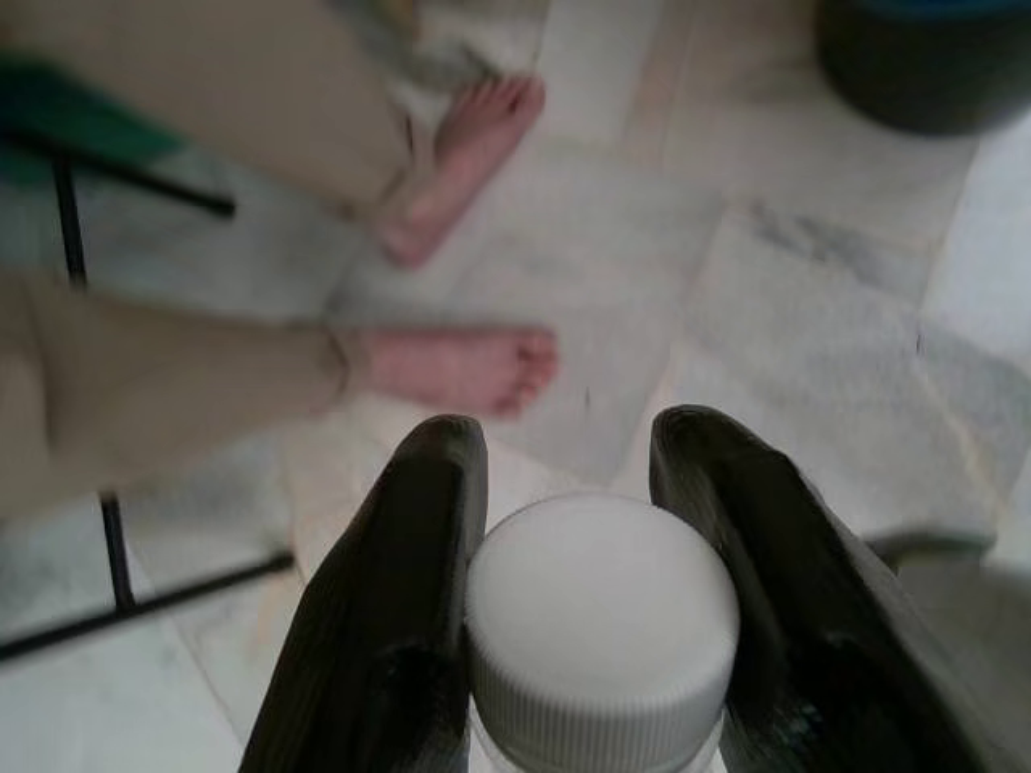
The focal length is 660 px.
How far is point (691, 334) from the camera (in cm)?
64.5
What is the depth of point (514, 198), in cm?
69.6
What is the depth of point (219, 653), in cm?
73.3
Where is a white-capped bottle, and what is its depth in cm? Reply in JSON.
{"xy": [601, 627], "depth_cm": 6.2}
